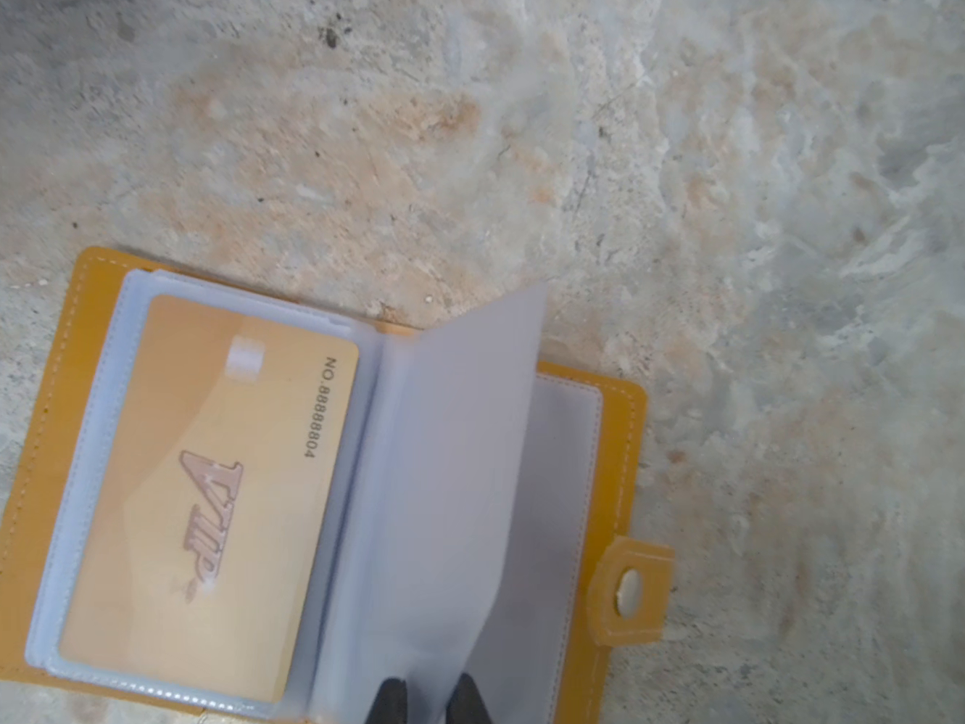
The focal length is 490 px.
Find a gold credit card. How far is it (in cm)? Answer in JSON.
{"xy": [189, 593], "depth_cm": 12.0}
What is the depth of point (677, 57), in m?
0.160
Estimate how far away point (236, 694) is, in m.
0.120
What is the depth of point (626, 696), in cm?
13.8
